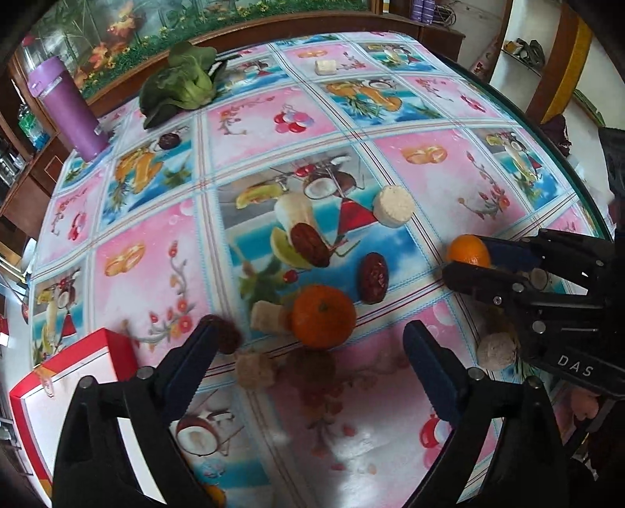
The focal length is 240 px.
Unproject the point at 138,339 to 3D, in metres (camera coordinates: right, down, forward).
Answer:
(-0.127, 0.060, 0.137)

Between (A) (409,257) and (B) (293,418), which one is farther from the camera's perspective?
(A) (409,257)

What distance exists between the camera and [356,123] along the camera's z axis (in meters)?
0.214

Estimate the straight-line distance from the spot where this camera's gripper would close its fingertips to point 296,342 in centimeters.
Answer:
1.7

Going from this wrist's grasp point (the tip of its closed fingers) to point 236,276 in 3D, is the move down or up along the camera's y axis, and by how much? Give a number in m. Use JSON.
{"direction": "up", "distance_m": 0.022}

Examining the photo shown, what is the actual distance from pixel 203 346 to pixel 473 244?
155mm

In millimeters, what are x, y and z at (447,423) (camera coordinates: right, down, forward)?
(85, 103, 104)

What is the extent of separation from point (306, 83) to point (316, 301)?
29.4 cm

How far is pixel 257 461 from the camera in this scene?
10.2 cm

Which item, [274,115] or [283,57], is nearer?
[274,115]

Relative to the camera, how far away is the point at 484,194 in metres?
0.174

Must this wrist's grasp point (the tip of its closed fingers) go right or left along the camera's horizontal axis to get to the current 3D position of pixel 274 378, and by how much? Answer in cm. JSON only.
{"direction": "left", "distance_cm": 1.9}

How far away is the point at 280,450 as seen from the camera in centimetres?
10.6

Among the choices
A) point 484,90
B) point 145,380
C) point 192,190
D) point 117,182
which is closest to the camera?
point 145,380

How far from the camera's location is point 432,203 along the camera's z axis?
171 millimetres

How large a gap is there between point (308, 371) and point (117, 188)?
0.277 meters

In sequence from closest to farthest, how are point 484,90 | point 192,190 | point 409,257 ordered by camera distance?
point 409,257, point 192,190, point 484,90

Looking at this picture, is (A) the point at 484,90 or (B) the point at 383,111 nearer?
(B) the point at 383,111

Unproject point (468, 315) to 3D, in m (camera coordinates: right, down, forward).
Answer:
(0.107, 0.039, 0.133)

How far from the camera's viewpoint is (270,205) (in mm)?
175

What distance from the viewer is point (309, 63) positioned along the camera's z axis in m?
0.293

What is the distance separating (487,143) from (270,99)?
0.890 ft

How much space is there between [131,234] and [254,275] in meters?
0.133

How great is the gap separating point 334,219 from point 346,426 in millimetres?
135

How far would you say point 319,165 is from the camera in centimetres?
18.9

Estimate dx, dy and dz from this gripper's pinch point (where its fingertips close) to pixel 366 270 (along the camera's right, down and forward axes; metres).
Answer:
(0.032, -0.027, 0.005)

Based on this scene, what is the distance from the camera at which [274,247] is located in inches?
6.34
